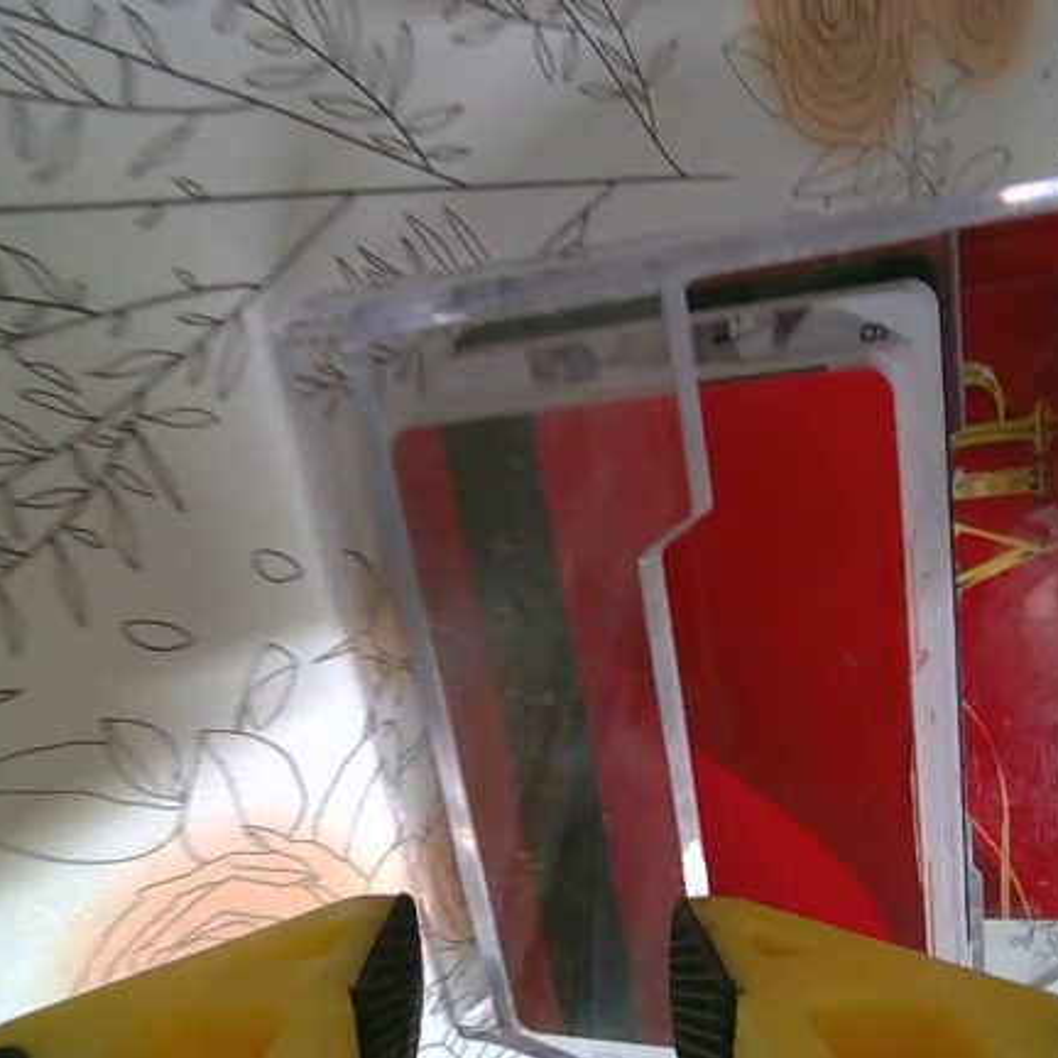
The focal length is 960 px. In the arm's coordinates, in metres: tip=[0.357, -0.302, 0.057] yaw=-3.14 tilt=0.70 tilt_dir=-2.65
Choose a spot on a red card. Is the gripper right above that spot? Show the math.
Red card: pixel (792, 613)
Spot straight below the gripper: (368, 816)
Error right in the picture ≈ 0.027 m
Error up in the picture ≈ 0.030 m
Picture right, in the arm's axes = (cos(yaw), sin(yaw)) = (cos(-3.14), sin(-3.14)) = (-1.000, -0.002)
Picture up, in the arm's axes = (-sin(yaw), cos(yaw)) = (0.002, -1.000)
Move = error right · picture right + error up · picture up = 0.027 · (-1.000, -0.002) + 0.030 · (0.002, -1.000) = (-0.027, -0.030) m
Goal = tip + move = (0.357, -0.302) + (-0.027, -0.030) = (0.330, -0.332) m
Length of the move = √((-0.027)² + (-0.030)²) = 0.040 m
Lined up (within 0.02 m)? 0.040 ≥ 0.02, so no
